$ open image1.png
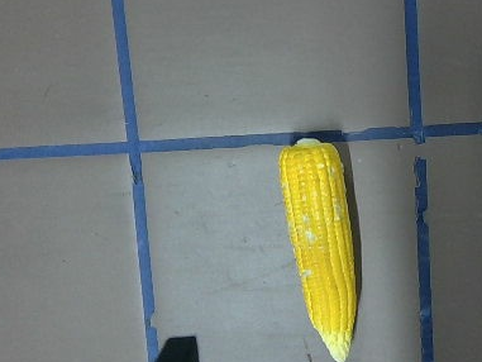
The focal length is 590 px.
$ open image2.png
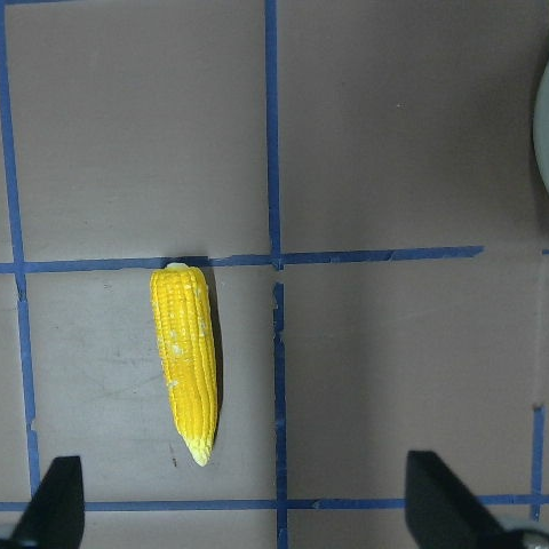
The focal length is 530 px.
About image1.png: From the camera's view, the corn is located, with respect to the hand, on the left.
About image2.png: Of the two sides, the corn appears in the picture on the left.
